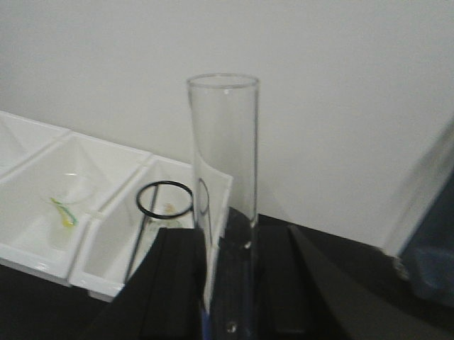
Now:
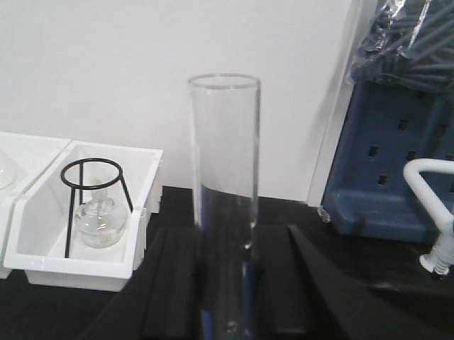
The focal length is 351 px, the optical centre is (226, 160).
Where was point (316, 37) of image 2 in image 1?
[432, 77]
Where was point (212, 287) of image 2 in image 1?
moved
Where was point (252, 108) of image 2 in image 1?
moved
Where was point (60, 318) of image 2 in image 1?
out of view
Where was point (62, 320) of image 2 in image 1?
out of view
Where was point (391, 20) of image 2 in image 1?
out of view
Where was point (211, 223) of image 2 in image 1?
moved
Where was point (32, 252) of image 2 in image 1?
[99, 269]
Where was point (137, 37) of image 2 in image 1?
[228, 56]
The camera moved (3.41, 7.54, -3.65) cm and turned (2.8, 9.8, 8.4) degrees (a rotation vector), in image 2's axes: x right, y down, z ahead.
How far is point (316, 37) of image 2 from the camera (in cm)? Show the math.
Same point in image 1: (432, 77)
Lens distortion: small
Without the rotation = (432, 77) rotated by (-2.8, -9.8, -8.4) degrees = (345, 78)
Shift in y = 78 - 37 = 41 px
Pixels from centre = 78 - 160 = -82 px
Depth = (focal length * move down - pixels from centre * move ahead) / shift = (351 * 7.54 - (-82) * (-3.65)) / 41 = (2646.54 - 299.3) / 41 = 2347.24 / 41 = 57.2 cm
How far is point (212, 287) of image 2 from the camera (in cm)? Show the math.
Same point in image 1: it moved, so can't triangulate
Depth by eye ≈ 9.8 cm
